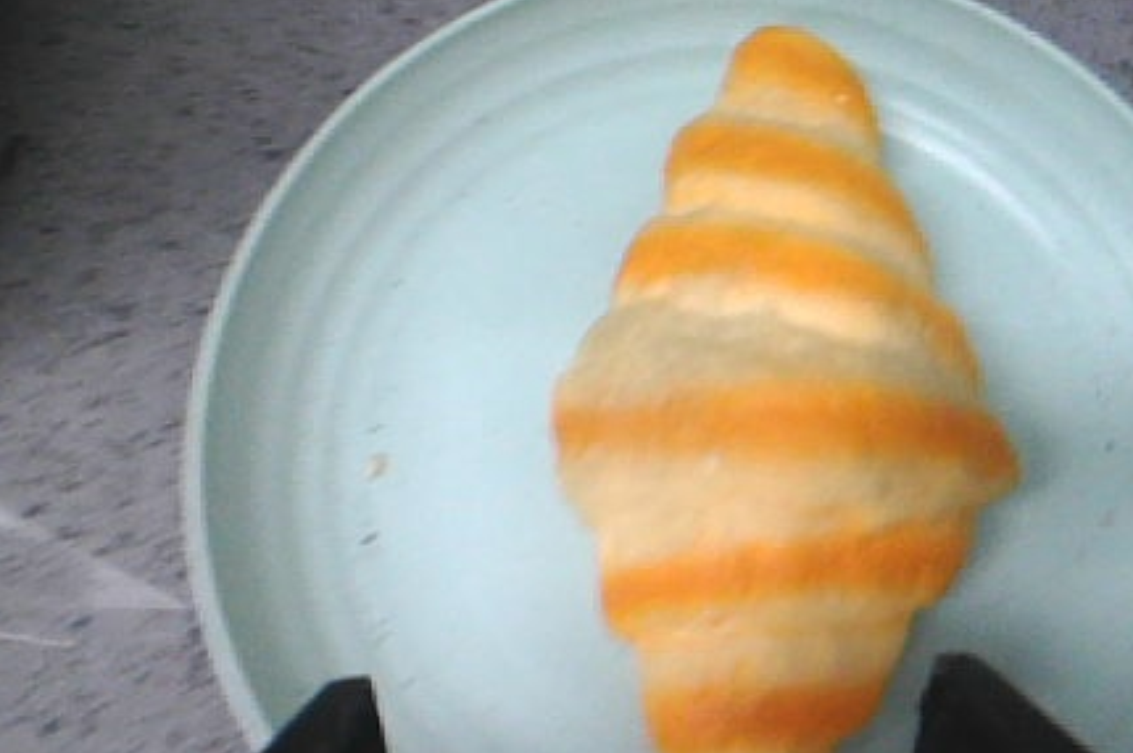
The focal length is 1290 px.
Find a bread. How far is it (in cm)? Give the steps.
Location: (783, 454)
Edge pixels: (574, 502), (977, 361)
Span in pixels = √((977 - 574)² + (502 - 361)²) = 427 px
True span ≈ 7.8 cm
Depth = focal length × true span / span in pixels = 1290 × 7.8 / 427 = 23.6 cm
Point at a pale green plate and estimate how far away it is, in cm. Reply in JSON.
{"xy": [383, 527], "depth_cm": 25.7}
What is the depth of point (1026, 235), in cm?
27.9
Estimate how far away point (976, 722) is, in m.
0.099
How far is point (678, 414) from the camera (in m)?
0.222
